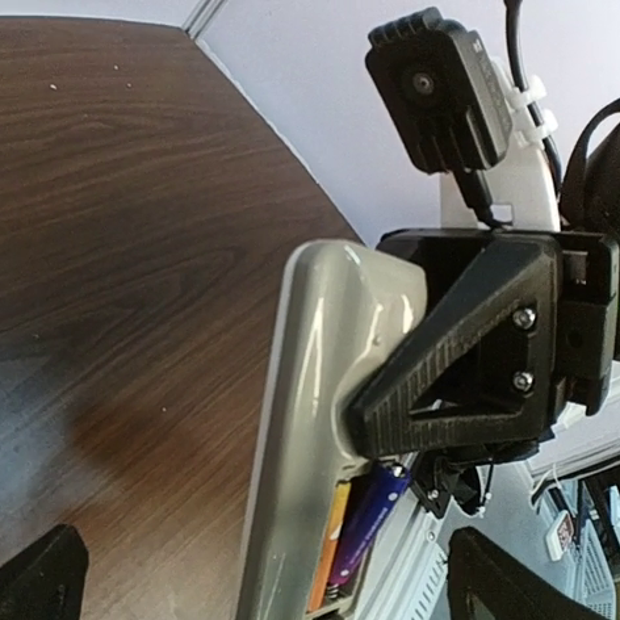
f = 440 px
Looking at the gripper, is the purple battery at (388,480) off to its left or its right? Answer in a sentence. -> Measured against the claw, the purple battery at (388,480) lies right.
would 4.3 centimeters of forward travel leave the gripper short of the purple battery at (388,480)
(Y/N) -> N.
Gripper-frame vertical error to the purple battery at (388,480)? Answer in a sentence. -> Looking through the wrist camera, the vertical separation between the gripper's forward line and the purple battery at (388,480) is 0.5 centimeters up.
